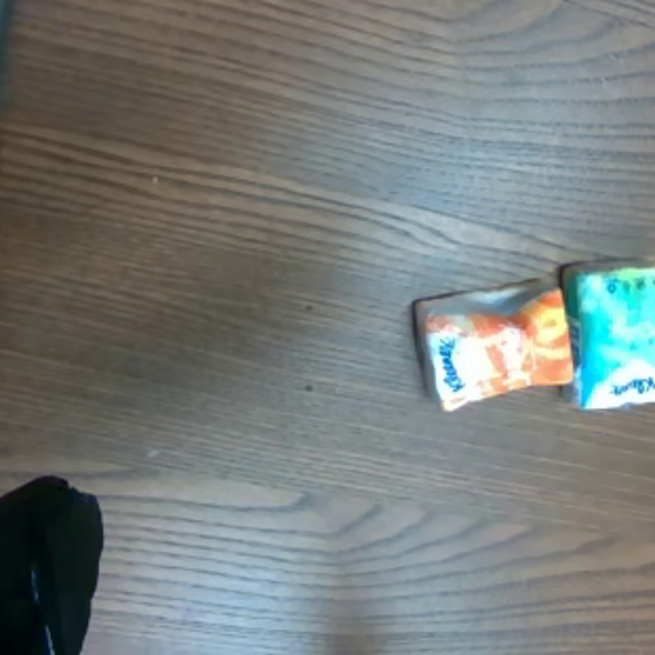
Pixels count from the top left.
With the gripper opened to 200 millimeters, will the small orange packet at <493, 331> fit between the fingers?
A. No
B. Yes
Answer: B. Yes
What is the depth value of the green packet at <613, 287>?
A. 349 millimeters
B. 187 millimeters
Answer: A. 349 millimeters
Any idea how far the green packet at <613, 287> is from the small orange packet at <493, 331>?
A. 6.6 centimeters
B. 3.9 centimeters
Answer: A. 6.6 centimeters
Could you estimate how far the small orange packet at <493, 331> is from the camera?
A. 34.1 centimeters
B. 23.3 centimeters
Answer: A. 34.1 centimeters
